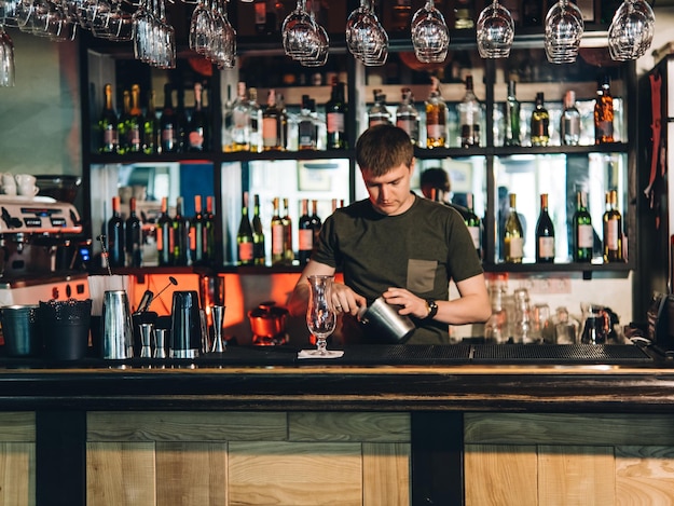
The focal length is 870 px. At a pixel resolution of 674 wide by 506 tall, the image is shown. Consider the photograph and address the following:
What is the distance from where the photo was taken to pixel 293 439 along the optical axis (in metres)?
2.21

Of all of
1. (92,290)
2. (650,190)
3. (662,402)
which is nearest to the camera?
(662,402)

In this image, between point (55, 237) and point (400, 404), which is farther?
point (55, 237)

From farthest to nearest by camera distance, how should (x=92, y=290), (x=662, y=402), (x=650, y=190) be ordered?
(x=650, y=190)
(x=92, y=290)
(x=662, y=402)

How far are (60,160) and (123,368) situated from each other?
2.32m

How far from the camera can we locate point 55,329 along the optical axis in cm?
232

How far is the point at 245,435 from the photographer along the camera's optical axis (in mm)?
2229

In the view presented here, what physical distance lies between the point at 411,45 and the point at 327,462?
2.20 m

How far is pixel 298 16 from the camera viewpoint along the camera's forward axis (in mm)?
2516

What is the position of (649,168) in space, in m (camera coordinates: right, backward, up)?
(1.33, -3.72, 0.36)

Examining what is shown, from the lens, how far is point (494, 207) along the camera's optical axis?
3.73m

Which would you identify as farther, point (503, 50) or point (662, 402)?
point (503, 50)

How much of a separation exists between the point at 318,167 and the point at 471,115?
75 centimetres

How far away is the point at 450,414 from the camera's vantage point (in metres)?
2.13

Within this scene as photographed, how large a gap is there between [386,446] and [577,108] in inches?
88.4

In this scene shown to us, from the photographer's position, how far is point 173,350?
2369 mm

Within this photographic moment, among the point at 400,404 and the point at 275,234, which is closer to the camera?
the point at 400,404

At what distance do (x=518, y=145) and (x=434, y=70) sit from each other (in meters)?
0.56

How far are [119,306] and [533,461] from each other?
1151 mm

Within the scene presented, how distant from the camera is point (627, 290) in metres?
3.95

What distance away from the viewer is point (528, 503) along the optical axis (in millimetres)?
2131

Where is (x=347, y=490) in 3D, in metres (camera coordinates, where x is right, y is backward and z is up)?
(0.03, -2.19, -0.59)

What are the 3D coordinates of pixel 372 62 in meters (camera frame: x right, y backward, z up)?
(0.11, -2.67, 0.58)
